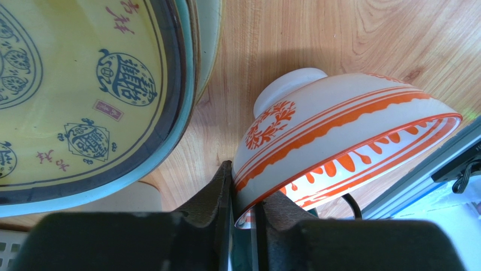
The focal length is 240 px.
Q: The red-orange-and-white patterned bowl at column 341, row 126 — depth? Reply in plain English.
A: The camera is 3.2 inches from the red-orange-and-white patterned bowl.
Q: please estimate depth for the yellow-patterned plate at column 97, row 81
Reply in plain English.
A: Close to 3.6 inches.
Q: does the gripper need to shift left to line up with the yellow-patterned plate at column 97, row 81
A: Yep.
Q: How far should you strafe to line up with the red-orange-and-white patterned bowl? Reply in plain English.
A: 1.3 inches right or so.
